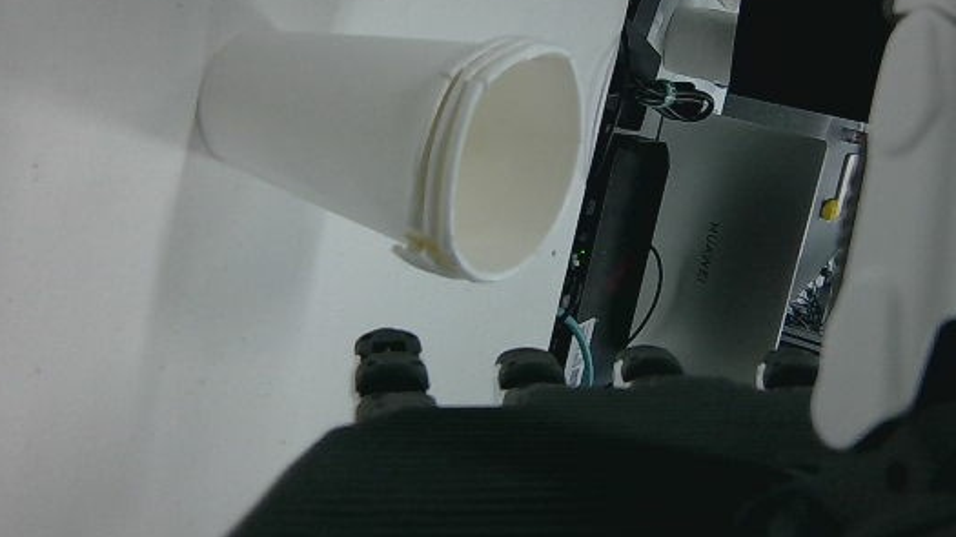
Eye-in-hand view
Input: length the white cup at 396,150 please
Options: 26.6 cm | 13.6 cm
Output: 13.6 cm
Input: I'd like the distance from the camera to the white cup at 396,150.
Options: 24.0 cm | 109.2 cm | 11.2 cm | 51.2 cm
Output: 24.0 cm
Input: In the real world, how wide is the white cup at 396,150?
Options: 6.2 cm | 9.6 cm
Output: 6.2 cm
